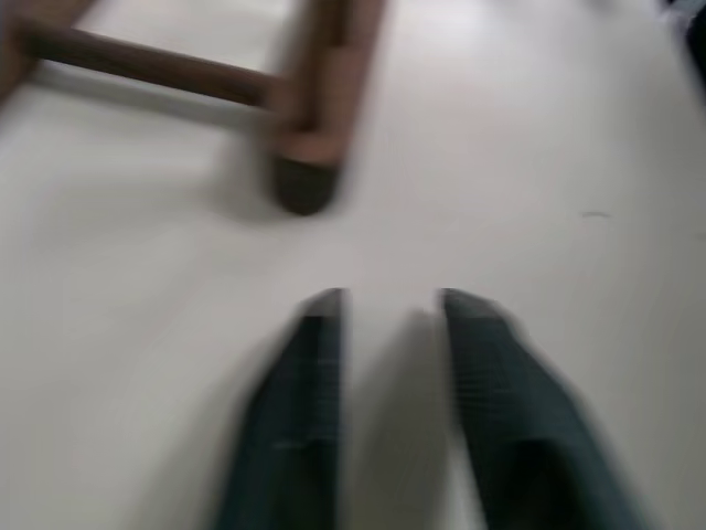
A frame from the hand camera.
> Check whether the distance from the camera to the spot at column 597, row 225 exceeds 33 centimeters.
no
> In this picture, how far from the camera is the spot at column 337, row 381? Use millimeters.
71 millimeters
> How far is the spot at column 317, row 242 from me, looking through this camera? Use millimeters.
114 millimeters
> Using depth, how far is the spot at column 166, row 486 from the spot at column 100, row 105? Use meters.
0.108 meters
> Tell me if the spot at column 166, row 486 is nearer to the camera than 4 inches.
yes
